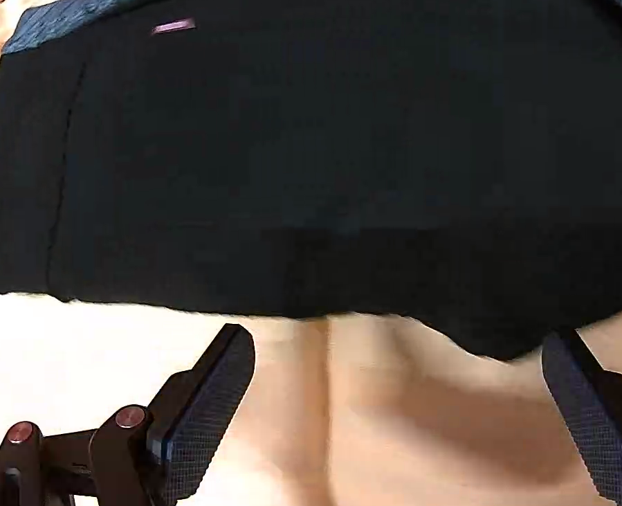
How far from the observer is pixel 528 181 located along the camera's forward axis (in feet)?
0.503

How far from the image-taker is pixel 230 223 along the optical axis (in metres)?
0.187

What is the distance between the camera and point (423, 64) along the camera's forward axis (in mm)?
177

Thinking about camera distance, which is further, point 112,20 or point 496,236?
point 112,20

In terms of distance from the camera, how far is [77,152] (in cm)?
21.3

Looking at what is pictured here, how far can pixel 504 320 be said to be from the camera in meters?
0.153

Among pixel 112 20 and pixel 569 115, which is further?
pixel 112 20

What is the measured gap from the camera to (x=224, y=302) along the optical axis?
7.39 inches

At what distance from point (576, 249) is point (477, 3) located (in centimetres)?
12.7

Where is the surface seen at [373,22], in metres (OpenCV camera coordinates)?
(0.027, -0.112, 0.185)

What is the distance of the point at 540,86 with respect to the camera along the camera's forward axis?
15.7cm

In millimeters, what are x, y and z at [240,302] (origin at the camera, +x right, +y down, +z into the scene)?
(-31, 22, 186)

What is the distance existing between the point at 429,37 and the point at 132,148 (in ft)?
0.524

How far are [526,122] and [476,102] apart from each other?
0.079 ft

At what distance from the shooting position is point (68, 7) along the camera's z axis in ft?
0.778

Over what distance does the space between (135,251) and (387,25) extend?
165 millimetres
